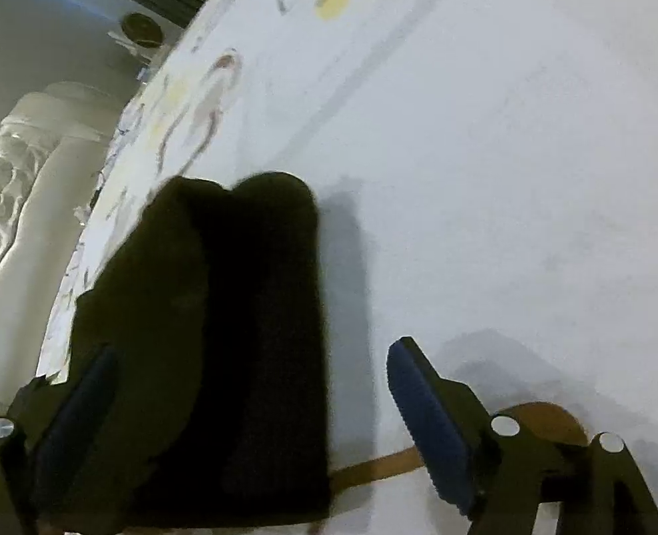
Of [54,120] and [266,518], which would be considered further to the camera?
[54,120]

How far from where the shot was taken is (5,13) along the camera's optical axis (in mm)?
1753

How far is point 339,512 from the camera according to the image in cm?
13.6

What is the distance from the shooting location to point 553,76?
130 mm

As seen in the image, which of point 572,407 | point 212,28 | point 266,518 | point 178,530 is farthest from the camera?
point 212,28

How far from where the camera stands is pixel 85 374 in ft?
0.280

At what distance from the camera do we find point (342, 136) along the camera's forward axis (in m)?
0.232

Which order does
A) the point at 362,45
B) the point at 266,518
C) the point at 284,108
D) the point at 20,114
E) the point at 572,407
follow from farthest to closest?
the point at 20,114, the point at 284,108, the point at 362,45, the point at 266,518, the point at 572,407

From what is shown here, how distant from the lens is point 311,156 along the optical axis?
25.2cm

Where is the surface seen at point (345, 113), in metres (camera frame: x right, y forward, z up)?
(0.013, 0.239, 0.094)

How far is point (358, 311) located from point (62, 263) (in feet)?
4.697

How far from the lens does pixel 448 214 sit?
0.512ft

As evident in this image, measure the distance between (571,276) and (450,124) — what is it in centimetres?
9.1

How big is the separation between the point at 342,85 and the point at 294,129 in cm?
5.2

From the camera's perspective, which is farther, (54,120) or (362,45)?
(54,120)

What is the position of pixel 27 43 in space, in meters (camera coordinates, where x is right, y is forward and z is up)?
(-1.913, 1.812, 1.459)

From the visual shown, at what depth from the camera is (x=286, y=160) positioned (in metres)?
0.277

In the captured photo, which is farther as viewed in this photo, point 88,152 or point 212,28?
point 88,152

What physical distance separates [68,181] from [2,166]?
0.338m

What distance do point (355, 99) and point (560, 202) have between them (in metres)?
0.153

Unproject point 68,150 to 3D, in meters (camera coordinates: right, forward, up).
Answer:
(-1.116, 1.452, 0.503)

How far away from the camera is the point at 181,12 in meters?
2.525

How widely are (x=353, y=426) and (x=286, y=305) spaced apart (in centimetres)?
6.9
